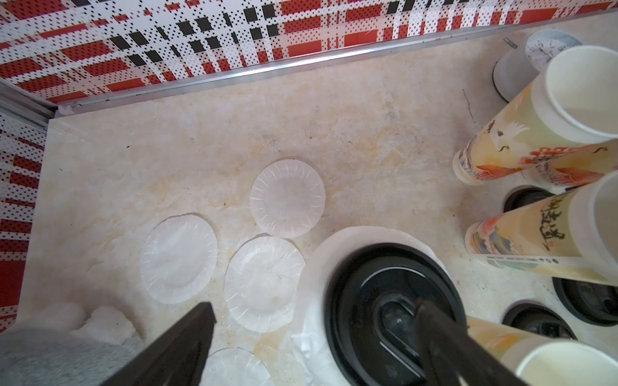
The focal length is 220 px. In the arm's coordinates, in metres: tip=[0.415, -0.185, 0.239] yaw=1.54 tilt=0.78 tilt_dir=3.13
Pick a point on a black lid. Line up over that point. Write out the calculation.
Black lid: at (368, 301)
Where the gripper would land: (314, 296)
Error right in the image ≈ 0.032 m
Error up in the image ≈ -0.001 m
Image right, in the arm's axes = (cos(yaw), sin(yaw)) = (cos(1.54), sin(1.54)) = (0.031, 1.000)
Image up, in the arm's axes = (-sin(yaw), cos(yaw)) = (-1.000, 0.031)
Move = error right * image right + error up * image up = 0.032 * (0.031, 1.000) + (-0.001) * (-1.000, 0.031) = (0.002, 0.032) m
Goal = tip + move = (0.415, -0.185) + (0.002, 0.032) = (0.417, -0.153) m
Distance to move = sqrt(0.002^2 + 0.032^2) = 0.032 m
Lined up already (within 0.02 m)? 0.032 >= 0.02, so no
